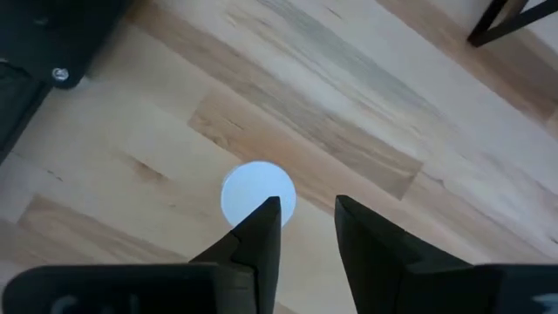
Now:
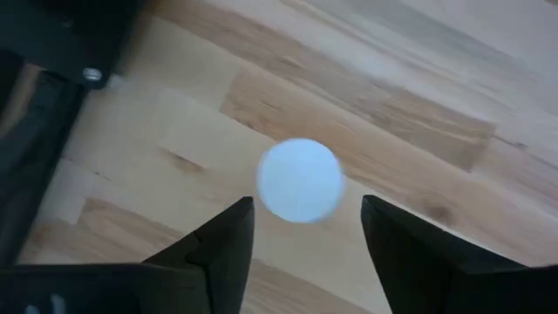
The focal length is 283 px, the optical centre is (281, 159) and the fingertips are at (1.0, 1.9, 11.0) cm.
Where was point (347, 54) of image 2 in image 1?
[307, 86]
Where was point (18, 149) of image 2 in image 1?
out of view
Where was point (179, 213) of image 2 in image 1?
[136, 219]
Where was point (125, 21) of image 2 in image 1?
[103, 28]
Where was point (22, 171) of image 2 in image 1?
out of view
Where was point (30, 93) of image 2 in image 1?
out of view
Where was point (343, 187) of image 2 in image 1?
[297, 207]
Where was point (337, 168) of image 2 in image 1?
[293, 191]
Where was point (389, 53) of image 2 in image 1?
[342, 91]
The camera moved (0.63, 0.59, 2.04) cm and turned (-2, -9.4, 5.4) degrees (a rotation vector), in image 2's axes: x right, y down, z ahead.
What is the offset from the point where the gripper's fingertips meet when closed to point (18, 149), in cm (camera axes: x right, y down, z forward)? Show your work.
Match in image 1: out of view, so can't triangulate
Depth: about 20.1 cm
Right of the camera: about -18.9 cm
Down from the camera: about -0.7 cm
Offset = (right, down, depth) - fingertips = (-18.9, -0.7, 20.1) - (1.0, 1.9, 11.0) = (-19.9, -2.6, 9.1) cm
If I closed now, would that point be between the fingertips? no
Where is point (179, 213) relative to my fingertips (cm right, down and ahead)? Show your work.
Match in image 1: (136, 219)
Lens distortion: small, but the point shifts too little to triangulate reliably
Depth: about 22.4 cm
Right of the camera = (x - centre x) * depth / focal length = (179 - 281) * 22.4 / 283 = -8.1 cm
Down from the camera = (y - centre y) * depth / focal length = (213 - 159) * 22.4 / 283 = 4.3 cm
Offset = (right, down, depth) - fingertips = (-8.1, 4.3, 22.4) - (1.0, 1.9, 11.0) = (-9.1, 2.4, 11.4) cm
If I closed now, would that point be between the fingertips? no
